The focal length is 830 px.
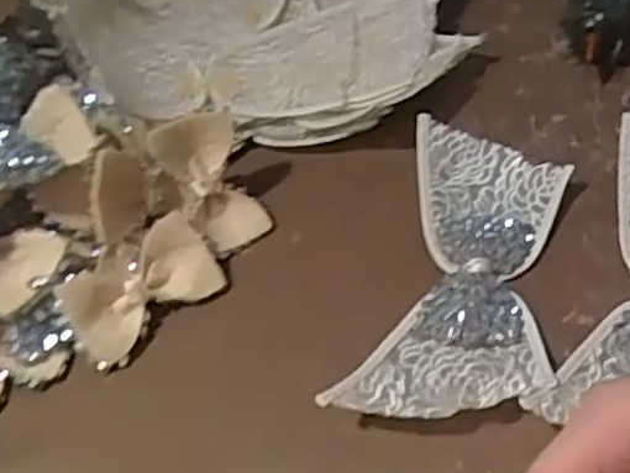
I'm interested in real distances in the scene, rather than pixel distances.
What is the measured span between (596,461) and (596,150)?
0.978 ft

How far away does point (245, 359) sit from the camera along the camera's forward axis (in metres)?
0.495

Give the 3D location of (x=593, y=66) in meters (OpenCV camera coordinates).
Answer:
(0.192, -0.118, 0.550)

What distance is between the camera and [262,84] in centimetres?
56.9

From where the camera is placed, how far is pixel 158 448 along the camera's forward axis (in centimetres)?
44.9

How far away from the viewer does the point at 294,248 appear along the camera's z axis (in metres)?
0.518

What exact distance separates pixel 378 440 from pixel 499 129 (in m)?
0.232

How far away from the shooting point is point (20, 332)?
1.508 feet

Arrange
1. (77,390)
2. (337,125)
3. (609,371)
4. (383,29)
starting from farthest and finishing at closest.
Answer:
(383,29) → (337,125) → (77,390) → (609,371)

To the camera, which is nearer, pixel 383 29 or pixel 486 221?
pixel 486 221

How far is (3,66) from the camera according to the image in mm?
525

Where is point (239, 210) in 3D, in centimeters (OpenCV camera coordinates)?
(-4.5, -1.6, 50.5)

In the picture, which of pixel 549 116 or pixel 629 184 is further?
pixel 549 116

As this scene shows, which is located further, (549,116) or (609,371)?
(549,116)

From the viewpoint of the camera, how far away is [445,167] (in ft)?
1.666

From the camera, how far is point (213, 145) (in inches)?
19.59

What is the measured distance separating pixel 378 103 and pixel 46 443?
0.902ft

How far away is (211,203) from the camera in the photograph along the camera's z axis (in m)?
0.502

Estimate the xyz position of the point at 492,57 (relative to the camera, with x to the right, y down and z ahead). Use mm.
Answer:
(127, -129, 579)

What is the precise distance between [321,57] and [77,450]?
0.964ft

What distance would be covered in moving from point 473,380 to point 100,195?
0.218m

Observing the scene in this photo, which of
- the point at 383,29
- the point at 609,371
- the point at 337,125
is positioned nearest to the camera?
the point at 609,371

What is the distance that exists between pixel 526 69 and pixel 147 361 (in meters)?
0.326
